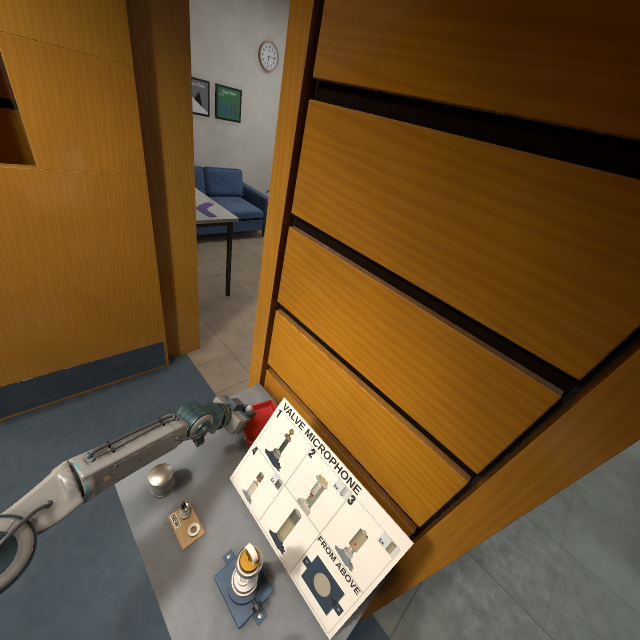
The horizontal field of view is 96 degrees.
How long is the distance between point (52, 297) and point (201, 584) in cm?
146.3

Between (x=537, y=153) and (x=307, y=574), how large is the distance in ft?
3.015

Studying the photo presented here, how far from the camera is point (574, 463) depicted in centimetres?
43.5

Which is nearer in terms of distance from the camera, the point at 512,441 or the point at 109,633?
the point at 512,441

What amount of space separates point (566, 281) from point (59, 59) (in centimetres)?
164.7

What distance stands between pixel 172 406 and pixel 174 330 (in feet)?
1.724

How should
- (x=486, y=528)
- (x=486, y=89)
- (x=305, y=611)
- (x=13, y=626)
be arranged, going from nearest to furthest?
1. (x=486, y=89)
2. (x=486, y=528)
3. (x=305, y=611)
4. (x=13, y=626)

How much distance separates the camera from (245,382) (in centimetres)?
214.6

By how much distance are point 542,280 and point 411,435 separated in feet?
1.393

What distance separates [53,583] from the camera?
114.7 cm

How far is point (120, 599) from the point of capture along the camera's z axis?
1152mm

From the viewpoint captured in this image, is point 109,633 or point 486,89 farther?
point 109,633

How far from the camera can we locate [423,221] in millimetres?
510

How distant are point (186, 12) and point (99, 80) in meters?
0.478

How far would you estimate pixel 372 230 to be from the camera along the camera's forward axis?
1.935 ft

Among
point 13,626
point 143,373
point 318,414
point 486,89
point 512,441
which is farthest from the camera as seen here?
point 143,373

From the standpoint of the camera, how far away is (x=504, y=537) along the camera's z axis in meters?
1.663

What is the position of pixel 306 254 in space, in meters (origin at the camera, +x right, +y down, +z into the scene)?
(-0.035, -0.171, 0.753)

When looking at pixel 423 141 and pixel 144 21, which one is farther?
pixel 144 21

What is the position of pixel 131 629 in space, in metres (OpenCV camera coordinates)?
(-0.718, 1.179, 1.097)

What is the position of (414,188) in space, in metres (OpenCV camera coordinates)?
(0.166, -0.231, 0.505)

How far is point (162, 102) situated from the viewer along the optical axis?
4.309 feet

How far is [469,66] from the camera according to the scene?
0.404 m
